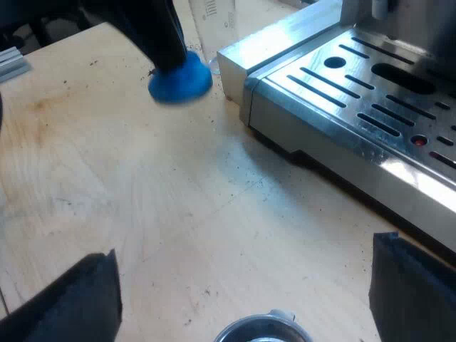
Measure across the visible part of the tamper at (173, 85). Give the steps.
Real size ≈ 4.7 cm
Edge pixels: (153, 98), (207, 66)
Size in the image = √((207 − 153)² + (98 − 66)²) = 63 px
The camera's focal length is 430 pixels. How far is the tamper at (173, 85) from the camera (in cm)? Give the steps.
Depth = focal length × real size ÷ size in the image = 430 × 4.7 ÷ 63 = 32.1 cm
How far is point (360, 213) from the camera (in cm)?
33.3
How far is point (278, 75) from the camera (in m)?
0.376
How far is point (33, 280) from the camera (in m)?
0.332
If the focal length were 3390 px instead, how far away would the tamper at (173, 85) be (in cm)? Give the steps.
Depth = focal length × real size ÷ size in the image = 3390 × 4.7 ÷ 63 = 252.9 cm
